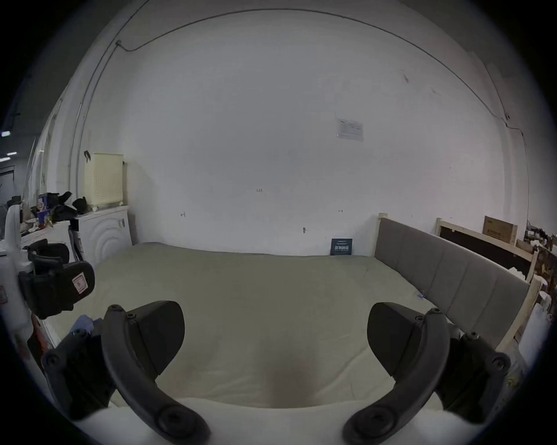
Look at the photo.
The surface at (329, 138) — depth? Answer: 1.075m
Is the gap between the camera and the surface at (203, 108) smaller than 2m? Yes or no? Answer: Yes
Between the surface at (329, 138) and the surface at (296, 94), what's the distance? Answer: 0.433m
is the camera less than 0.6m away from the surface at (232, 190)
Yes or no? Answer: No
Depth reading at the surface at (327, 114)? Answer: 1.037m
